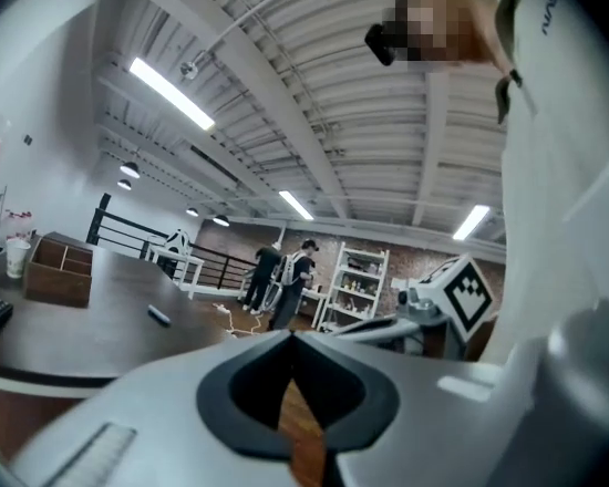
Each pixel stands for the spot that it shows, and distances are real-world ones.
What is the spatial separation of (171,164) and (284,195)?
10.397 feet

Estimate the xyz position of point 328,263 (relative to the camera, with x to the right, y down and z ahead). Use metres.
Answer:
(0.632, 0.537, 4.371)

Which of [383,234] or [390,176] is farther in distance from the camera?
[383,234]

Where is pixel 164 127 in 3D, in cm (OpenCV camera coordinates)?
(-275.6, -241.6, 232.0)

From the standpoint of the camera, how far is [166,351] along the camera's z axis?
266 mm

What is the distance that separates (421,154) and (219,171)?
3.715 m

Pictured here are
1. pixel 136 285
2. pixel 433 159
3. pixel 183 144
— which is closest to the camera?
pixel 136 285

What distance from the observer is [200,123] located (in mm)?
1505

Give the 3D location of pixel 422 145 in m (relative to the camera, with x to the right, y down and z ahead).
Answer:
(1.528, -1.259, 1.768)

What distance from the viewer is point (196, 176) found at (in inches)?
155.37

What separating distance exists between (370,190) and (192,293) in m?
3.739

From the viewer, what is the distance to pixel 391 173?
2.490 m

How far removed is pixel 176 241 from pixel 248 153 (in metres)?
2.122

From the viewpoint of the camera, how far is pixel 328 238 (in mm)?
4601

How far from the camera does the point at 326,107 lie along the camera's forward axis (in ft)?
5.672

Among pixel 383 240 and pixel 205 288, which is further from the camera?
pixel 383 240

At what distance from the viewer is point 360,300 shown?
142.04 inches

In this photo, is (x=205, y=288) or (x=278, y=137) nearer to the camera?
(x=278, y=137)

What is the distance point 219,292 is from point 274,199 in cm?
277.4

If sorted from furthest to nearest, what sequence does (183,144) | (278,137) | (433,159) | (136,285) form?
(183,144) → (278,137) → (433,159) → (136,285)

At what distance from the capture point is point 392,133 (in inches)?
70.54

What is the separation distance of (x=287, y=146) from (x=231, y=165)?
131.4 centimetres

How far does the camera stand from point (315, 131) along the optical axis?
2129mm
